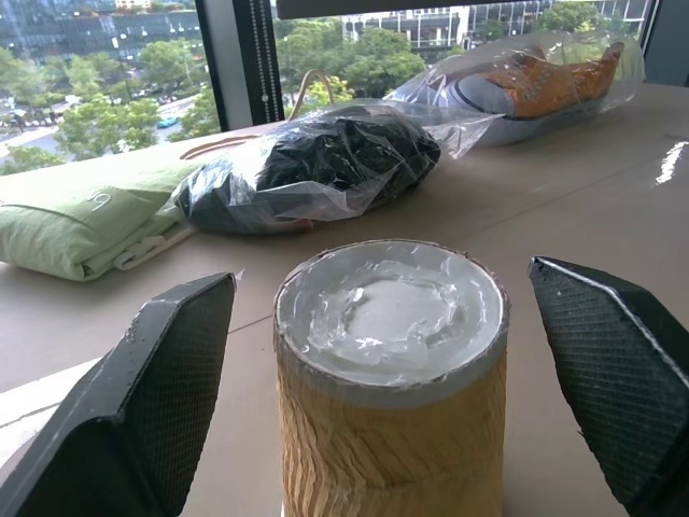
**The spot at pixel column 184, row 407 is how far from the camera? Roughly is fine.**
approx. 7 cm

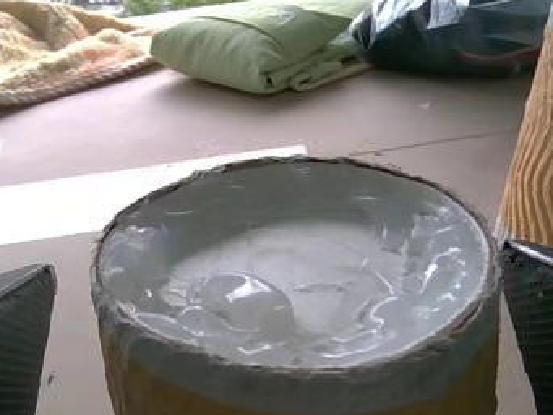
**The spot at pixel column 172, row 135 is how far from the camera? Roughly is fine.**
approx. 37 cm

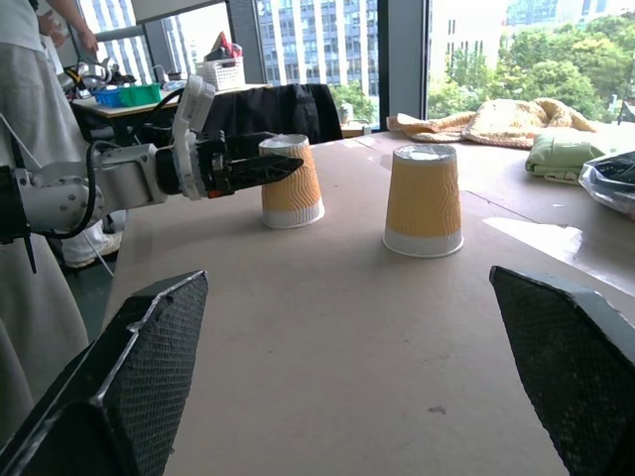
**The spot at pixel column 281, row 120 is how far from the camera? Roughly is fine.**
approx. 103 cm

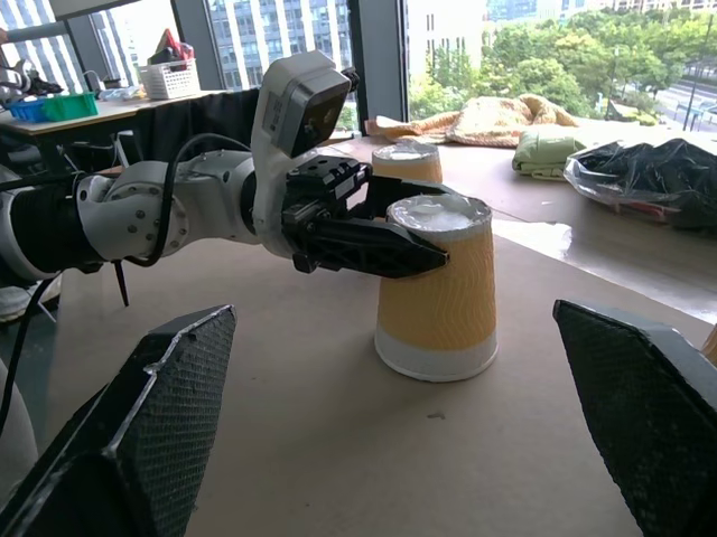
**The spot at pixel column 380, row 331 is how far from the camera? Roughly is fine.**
approx. 26 cm

